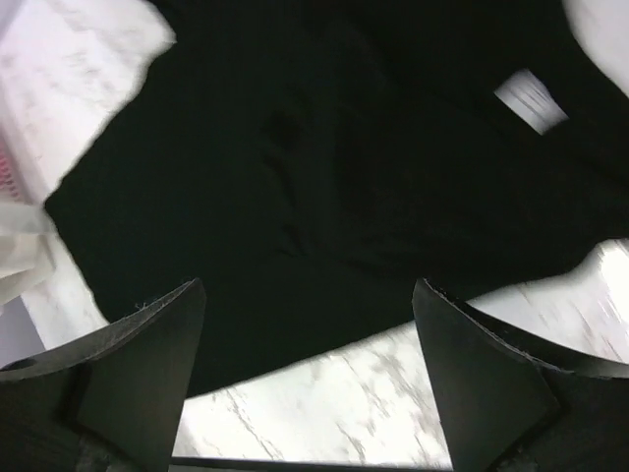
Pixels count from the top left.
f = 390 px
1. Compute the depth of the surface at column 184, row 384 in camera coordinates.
Roughly 126 mm from the viewpoint.
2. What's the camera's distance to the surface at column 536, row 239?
Looks like 272 mm.
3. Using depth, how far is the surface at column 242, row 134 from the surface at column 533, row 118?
It's about 250 mm.
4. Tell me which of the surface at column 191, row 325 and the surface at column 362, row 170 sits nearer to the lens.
Pretty sure it's the surface at column 191, row 325.
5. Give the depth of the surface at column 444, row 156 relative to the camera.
About 287 mm.
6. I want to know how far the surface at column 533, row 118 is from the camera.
Roughly 260 mm.
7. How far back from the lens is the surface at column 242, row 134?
Estimated at 378 mm.
